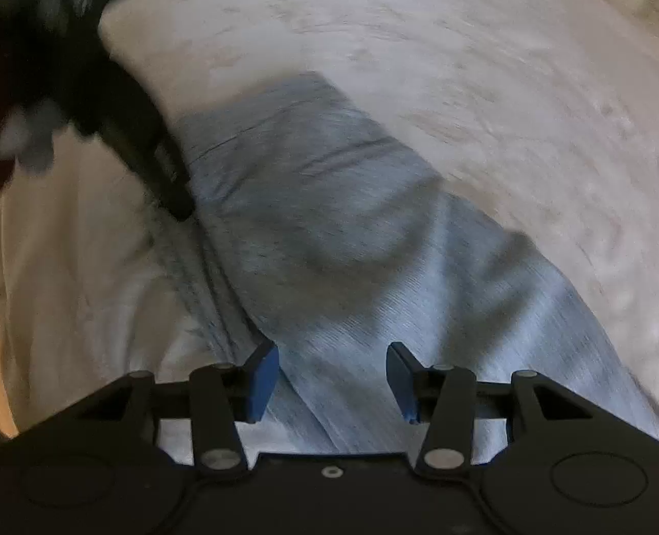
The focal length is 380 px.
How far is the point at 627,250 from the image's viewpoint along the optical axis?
265 millimetres

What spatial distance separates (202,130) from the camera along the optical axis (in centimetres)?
27.5

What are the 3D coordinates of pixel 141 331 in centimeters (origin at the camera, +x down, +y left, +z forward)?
(4.0, 11.7, 21.4)

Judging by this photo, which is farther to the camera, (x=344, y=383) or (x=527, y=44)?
(x=527, y=44)

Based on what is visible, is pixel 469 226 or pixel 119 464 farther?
pixel 469 226

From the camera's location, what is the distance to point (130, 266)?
0.782ft

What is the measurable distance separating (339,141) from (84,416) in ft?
0.79

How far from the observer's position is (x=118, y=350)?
0.21m

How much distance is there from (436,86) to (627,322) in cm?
30.6

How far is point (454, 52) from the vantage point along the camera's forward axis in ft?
1.40

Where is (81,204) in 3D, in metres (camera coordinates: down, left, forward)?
(-0.052, 0.204, 0.263)

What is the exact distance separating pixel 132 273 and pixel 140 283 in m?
0.01

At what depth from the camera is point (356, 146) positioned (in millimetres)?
263

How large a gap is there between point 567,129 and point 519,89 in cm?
8.1

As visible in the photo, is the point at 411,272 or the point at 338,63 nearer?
the point at 411,272

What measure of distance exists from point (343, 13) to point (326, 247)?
15.14 inches

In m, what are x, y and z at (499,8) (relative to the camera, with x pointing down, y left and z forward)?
(-0.461, -0.301, 0.514)

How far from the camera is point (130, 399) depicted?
7.6cm

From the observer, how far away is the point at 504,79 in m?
0.40

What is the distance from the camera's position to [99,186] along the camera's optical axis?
0.27m

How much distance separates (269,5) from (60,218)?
1.242 feet

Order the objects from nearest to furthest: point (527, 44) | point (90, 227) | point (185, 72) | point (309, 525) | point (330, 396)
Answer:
point (309, 525)
point (330, 396)
point (90, 227)
point (185, 72)
point (527, 44)

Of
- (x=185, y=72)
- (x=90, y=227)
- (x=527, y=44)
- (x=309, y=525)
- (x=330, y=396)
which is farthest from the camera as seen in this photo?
(x=527, y=44)
